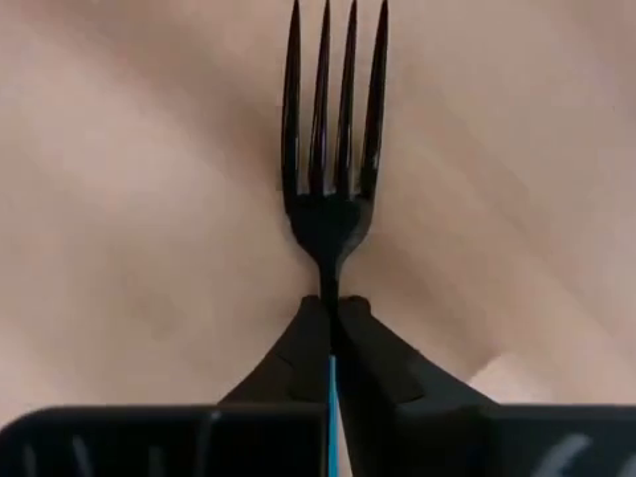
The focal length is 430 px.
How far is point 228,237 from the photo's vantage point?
10.5cm

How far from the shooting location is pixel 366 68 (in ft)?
0.32

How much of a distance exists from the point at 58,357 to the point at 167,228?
0.05 meters

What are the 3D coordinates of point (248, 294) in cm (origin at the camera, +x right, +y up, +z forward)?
(-1.8, -1.4, 10.8)

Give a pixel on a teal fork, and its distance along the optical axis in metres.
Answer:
(330, 225), 0.101 metres

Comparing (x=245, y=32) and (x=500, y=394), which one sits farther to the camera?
(x=500, y=394)

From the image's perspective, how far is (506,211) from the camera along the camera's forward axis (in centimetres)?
10.7

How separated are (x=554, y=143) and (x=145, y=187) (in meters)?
0.10

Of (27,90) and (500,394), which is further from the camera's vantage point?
(500,394)

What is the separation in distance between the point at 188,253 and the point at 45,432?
72 mm

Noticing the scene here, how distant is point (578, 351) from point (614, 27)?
7.9 cm

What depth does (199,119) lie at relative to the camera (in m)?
0.10

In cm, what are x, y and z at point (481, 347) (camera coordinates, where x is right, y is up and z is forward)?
(4.2, -2.9, 11.4)

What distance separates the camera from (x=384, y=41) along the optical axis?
9.7 centimetres

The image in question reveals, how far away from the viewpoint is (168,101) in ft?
0.32

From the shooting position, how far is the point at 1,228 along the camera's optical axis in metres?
0.10

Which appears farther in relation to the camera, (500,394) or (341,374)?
(500,394)

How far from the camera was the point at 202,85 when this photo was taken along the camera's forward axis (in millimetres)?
97
